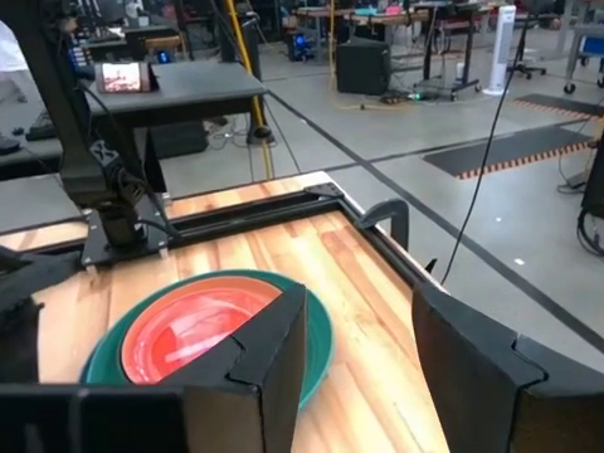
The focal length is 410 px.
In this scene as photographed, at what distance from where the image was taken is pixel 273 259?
0.622m

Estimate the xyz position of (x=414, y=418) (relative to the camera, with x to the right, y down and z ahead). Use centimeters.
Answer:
(10.8, 18.4, 38.1)

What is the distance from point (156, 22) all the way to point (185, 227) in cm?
325.7

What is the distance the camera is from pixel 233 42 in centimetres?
124.0

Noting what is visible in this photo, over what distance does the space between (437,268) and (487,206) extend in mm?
701

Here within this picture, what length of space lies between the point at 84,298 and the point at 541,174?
2772mm

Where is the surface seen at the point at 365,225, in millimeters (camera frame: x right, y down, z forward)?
(102, -1, 645)

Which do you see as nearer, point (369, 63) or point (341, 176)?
point (341, 176)

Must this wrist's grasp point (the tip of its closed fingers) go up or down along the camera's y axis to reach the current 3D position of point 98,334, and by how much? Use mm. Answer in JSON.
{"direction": "down", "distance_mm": 114}

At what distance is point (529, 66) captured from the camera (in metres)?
4.767

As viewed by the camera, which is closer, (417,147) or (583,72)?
(417,147)

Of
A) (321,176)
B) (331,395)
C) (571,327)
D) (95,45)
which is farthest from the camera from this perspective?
(95,45)

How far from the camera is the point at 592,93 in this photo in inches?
151.17

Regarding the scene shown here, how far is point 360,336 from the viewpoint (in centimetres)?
47.5

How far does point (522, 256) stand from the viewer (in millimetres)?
1859

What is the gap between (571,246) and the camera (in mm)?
1892

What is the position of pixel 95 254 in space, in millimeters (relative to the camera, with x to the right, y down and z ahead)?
(-313, 43, 634)

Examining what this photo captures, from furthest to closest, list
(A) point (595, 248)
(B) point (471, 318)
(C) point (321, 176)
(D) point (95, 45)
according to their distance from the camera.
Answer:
1. (D) point (95, 45)
2. (A) point (595, 248)
3. (C) point (321, 176)
4. (B) point (471, 318)

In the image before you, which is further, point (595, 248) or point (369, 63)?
point (369, 63)

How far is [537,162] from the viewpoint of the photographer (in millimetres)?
2719

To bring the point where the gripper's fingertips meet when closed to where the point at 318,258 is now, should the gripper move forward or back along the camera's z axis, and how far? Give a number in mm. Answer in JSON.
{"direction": "forward", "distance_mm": 508}

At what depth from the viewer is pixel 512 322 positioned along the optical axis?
1.508 meters

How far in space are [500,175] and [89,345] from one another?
2.658 m

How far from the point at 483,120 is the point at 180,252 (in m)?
3.515

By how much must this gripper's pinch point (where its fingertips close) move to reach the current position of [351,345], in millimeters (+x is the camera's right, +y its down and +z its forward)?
(40, 118, 357)

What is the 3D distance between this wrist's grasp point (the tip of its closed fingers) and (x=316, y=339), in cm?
33.8

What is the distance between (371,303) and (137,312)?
286mm
